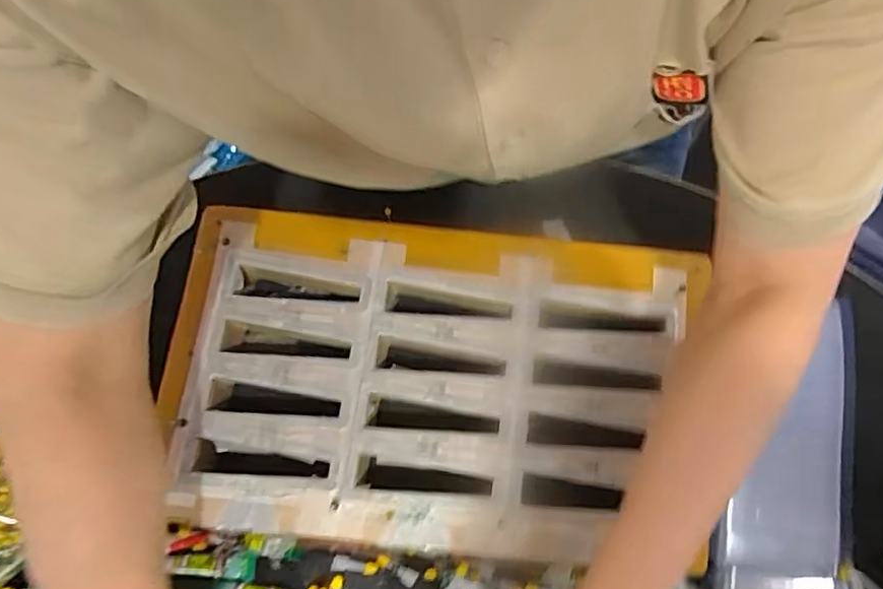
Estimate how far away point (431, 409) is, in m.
0.389
